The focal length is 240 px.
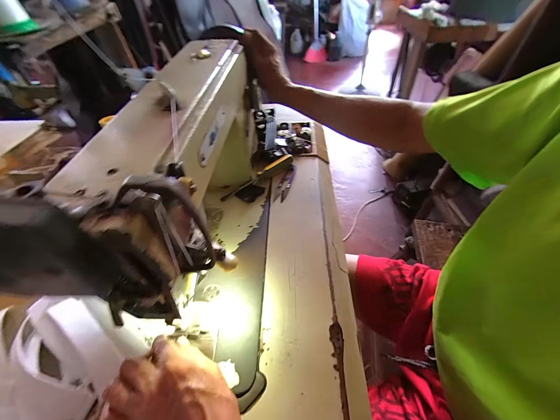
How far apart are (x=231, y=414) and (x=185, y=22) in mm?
1050

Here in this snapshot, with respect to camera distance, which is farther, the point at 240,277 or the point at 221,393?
the point at 240,277

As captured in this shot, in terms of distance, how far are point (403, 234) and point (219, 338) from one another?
4.190ft

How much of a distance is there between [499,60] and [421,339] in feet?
4.020

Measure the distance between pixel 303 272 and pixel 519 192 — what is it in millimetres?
259

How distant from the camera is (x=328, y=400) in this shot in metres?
0.248

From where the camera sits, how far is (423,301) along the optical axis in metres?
0.466

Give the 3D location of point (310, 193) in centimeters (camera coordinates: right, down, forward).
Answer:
(5.8, -3.2, 45.6)

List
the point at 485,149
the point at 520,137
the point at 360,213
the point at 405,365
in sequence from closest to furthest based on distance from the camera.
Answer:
the point at 520,137 → the point at 485,149 → the point at 405,365 → the point at 360,213

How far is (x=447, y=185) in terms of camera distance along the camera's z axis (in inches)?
37.54

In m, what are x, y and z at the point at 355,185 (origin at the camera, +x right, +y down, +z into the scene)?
(0.511, -0.165, 1.627)

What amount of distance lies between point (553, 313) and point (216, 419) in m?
0.303

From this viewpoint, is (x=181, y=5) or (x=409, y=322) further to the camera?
(x=181, y=5)

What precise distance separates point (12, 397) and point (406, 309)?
1.885 feet

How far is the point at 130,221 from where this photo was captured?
0.140 meters

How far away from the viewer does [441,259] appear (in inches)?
26.66

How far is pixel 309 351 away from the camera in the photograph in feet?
0.916

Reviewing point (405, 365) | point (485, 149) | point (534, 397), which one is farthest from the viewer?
point (405, 365)

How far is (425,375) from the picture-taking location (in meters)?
0.406

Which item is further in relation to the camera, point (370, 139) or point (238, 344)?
point (370, 139)

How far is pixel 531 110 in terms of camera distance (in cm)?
24.6

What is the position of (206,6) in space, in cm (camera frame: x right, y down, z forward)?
(-26.2, -72.9, 85.5)

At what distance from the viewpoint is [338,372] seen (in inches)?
10.36
